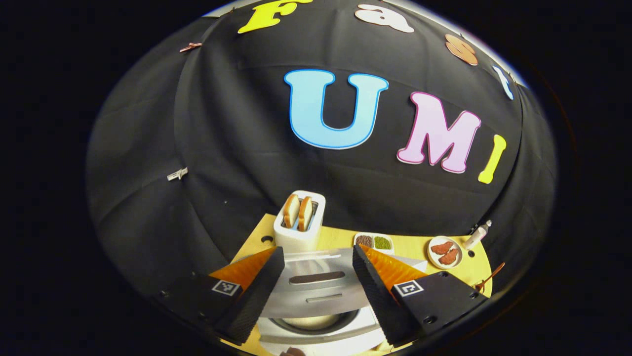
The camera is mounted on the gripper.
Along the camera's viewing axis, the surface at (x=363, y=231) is 0.688 meters out.
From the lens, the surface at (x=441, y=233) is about 0.596 meters away.
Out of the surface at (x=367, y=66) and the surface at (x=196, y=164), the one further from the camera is the surface at (x=196, y=164).
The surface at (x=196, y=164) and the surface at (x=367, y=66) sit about 0.788 meters from each other.
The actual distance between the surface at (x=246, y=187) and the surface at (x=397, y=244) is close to 0.699 meters.
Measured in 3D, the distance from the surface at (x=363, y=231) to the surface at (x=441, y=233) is 0.457 meters.
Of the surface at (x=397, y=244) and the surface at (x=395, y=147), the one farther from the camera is the surface at (x=397, y=244).
